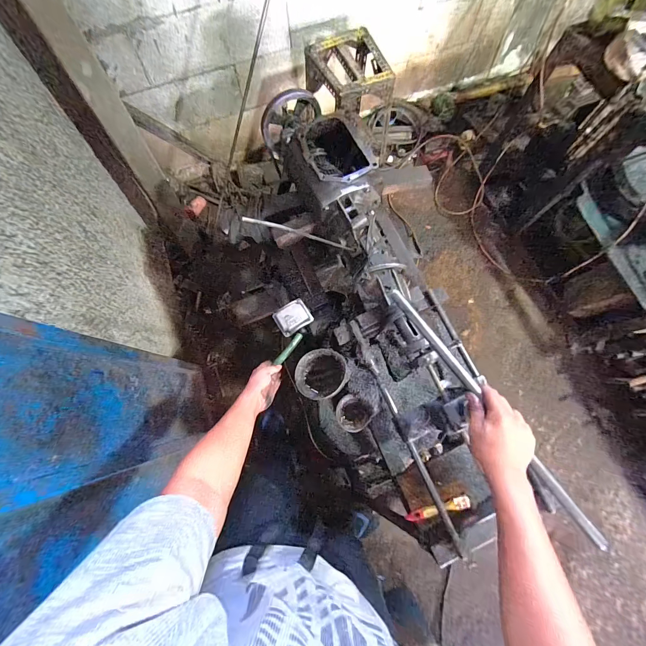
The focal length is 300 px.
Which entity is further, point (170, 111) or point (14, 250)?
point (170, 111)

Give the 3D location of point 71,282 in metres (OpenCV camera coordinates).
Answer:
(-0.662, -0.107, 0.789)

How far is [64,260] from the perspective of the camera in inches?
30.84

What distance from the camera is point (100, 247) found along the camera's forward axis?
0.958m

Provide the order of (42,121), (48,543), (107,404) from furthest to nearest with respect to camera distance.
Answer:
(42,121)
(107,404)
(48,543)

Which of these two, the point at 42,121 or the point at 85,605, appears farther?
the point at 42,121

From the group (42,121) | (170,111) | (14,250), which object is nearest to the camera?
(14,250)

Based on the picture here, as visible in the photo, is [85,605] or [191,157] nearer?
[85,605]

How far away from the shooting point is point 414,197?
63.47 inches

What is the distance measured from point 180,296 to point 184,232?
0.307 m

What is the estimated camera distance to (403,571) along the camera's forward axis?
1181mm

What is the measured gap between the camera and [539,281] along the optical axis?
143.1cm

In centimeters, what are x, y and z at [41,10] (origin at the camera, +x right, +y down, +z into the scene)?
(-71.9, -80.0, 76.8)

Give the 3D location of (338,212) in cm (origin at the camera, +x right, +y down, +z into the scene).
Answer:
(3.5, -25.6, 69.8)

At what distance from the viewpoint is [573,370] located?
137.1 cm

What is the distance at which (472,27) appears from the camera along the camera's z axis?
148.2 cm

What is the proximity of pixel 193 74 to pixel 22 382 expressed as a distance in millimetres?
1292

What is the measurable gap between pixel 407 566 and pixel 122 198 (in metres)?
1.851

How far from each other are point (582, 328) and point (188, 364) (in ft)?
5.583

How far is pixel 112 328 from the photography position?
0.908 m

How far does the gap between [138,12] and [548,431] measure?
2218 millimetres

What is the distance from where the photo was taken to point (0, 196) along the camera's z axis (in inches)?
25.41

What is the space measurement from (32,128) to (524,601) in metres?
1.394
